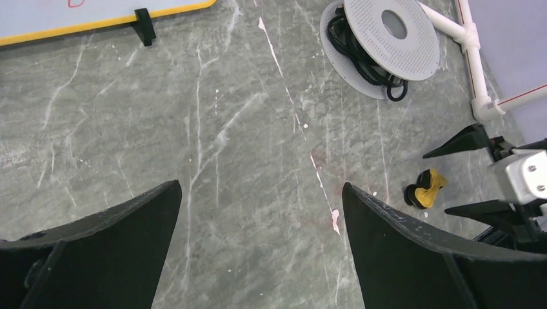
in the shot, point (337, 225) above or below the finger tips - below
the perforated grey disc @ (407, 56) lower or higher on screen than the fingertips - higher
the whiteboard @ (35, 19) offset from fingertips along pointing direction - 17.3cm
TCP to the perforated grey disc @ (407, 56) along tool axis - 30.7cm
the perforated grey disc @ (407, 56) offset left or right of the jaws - 20.9cm to the right
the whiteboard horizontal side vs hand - left
